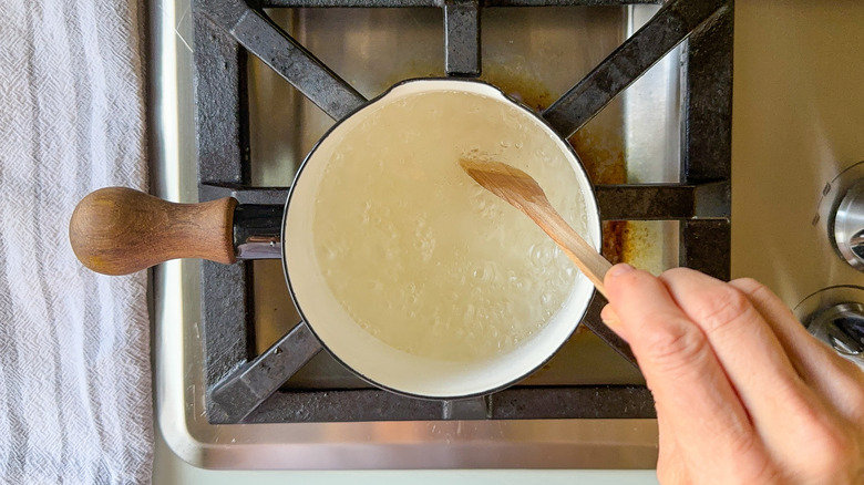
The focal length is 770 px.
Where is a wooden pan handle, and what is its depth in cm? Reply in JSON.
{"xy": [148, 231], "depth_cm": 33.2}
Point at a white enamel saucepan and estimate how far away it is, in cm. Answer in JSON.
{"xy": [318, 305], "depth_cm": 37.2}
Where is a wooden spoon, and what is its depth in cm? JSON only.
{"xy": [538, 213], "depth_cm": 31.7}
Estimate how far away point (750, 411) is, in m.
0.243
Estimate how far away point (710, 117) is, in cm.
39.2
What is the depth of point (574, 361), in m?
0.440
